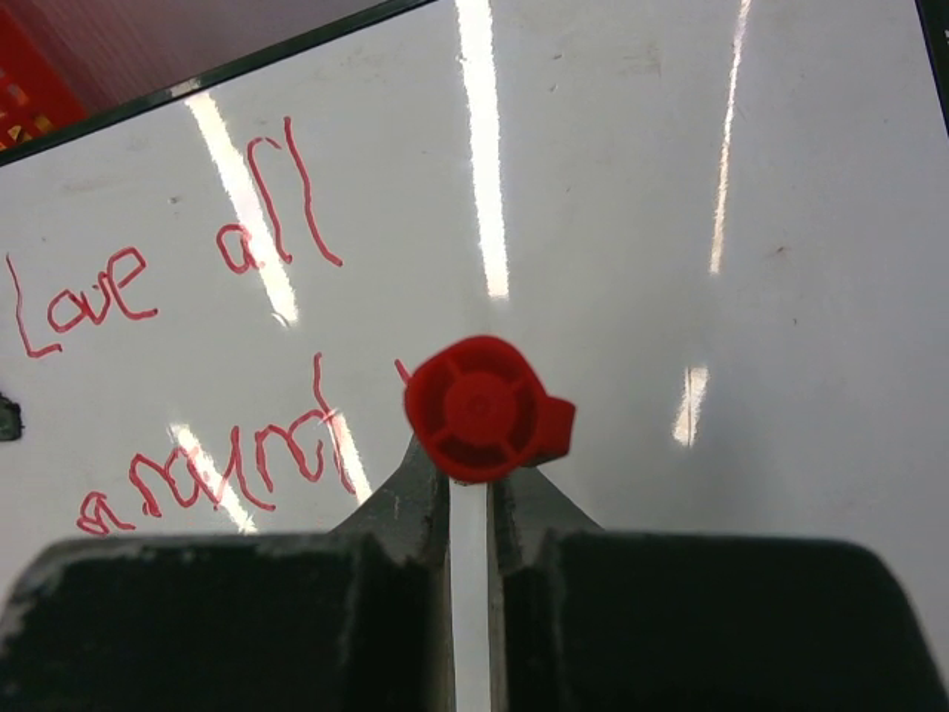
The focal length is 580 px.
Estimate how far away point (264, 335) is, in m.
0.253
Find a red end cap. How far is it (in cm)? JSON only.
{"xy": [482, 414], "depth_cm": 6.3}
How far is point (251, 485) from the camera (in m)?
0.251
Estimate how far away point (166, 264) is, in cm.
26.2
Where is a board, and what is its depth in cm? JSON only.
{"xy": [679, 196], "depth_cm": 20.3}
